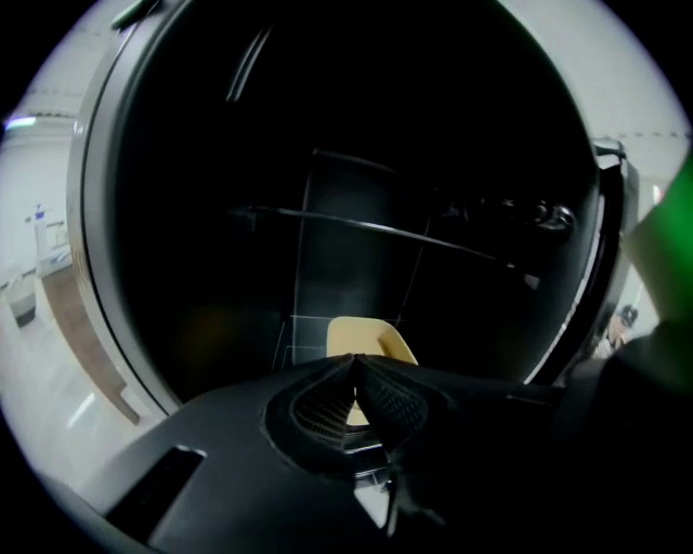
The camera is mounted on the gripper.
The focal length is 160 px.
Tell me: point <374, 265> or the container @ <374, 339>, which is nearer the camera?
container @ <374, 339>
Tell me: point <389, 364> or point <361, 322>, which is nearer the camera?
point <389, 364>
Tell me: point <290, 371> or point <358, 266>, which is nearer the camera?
point <290, 371>
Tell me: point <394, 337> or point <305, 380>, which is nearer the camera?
point <305, 380>
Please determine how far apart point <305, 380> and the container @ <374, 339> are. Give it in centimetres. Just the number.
23.8
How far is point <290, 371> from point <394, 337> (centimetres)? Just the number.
22.2
